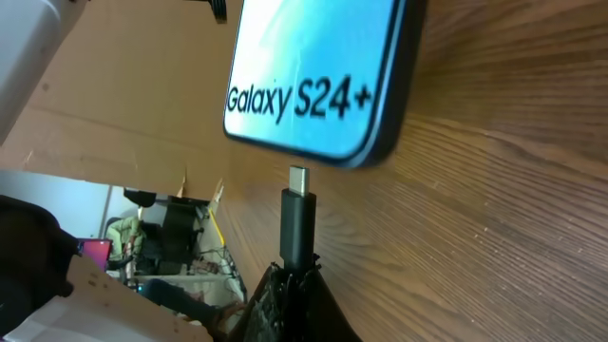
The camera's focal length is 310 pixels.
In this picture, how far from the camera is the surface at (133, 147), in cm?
About 74.0cm.

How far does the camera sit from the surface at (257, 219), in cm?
About 66.1cm.

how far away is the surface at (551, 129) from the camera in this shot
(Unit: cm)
About 24.6cm.

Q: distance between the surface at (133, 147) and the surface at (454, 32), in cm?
About 70.7cm.

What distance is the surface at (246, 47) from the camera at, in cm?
About 10.3cm.

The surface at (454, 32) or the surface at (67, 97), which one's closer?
The surface at (454, 32).

